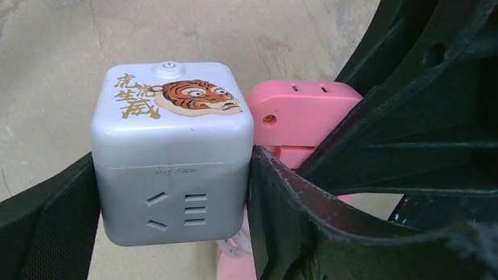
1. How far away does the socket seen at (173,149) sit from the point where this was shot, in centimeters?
Approximately 11.4 centimeters.
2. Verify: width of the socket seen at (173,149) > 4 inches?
Nope.
